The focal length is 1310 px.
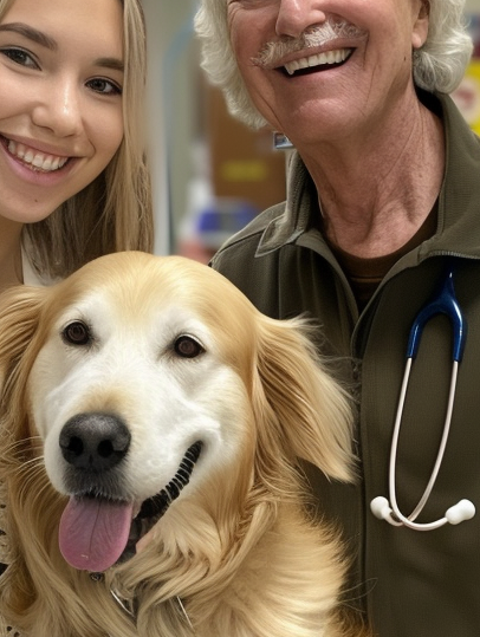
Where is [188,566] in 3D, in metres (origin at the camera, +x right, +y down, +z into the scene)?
(-0.05, 0.24, 1.28)

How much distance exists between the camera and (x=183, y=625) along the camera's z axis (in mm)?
1288

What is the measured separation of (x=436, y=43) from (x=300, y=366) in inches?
17.3

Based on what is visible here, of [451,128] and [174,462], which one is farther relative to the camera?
[451,128]

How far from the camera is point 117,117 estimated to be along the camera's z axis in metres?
1.37

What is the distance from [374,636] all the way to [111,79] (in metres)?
0.64

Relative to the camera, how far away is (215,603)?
1.29 metres

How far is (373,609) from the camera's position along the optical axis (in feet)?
4.52

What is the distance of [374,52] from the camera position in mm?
1405

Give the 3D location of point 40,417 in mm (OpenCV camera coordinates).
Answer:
(-194, 97, 1267)

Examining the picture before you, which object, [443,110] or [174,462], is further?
[443,110]

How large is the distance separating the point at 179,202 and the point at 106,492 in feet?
19.6

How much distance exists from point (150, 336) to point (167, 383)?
2.1 inches

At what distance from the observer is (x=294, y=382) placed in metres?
1.34

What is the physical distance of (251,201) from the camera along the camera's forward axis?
5629 mm

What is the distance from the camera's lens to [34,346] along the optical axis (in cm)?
130

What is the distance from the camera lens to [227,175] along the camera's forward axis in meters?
5.62

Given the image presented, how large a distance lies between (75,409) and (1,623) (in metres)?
0.25

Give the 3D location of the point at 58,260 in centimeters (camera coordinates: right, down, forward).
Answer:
(-21, -7, 153)

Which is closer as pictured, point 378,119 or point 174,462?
point 174,462

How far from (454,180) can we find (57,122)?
0.42 meters
